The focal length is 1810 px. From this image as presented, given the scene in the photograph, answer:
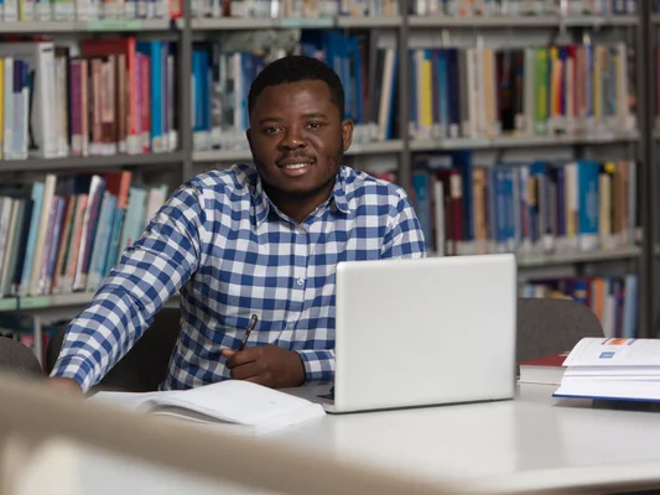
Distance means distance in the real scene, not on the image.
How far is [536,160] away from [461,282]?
3.98m

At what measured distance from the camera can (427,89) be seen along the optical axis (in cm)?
591

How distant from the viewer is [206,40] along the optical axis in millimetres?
5586

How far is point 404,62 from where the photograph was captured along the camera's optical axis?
5795 millimetres

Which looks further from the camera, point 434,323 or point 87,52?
point 87,52

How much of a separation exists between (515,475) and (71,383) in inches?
29.2

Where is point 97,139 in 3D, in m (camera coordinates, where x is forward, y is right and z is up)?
(5.01, -0.64, 0.30)

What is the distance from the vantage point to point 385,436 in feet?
8.04

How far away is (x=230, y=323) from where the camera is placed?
3302 mm

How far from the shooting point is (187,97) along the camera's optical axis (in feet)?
17.0

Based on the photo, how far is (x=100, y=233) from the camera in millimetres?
4957

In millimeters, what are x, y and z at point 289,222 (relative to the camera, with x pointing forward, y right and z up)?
(3341, -75, 47)

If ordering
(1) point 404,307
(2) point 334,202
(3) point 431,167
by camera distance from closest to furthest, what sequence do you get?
(1) point 404,307, (2) point 334,202, (3) point 431,167

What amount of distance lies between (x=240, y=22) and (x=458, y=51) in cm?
92

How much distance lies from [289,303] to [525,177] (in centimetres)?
302

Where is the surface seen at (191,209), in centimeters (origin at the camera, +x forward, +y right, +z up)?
(327, -25, 7)

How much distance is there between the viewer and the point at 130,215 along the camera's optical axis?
16.5 ft

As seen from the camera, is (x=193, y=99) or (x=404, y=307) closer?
(x=404, y=307)

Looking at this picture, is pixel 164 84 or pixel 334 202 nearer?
pixel 334 202

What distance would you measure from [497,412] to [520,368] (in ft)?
1.63

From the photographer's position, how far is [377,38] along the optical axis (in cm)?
568

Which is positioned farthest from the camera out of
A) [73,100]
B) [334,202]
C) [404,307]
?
[73,100]

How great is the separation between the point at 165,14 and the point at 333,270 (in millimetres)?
1998
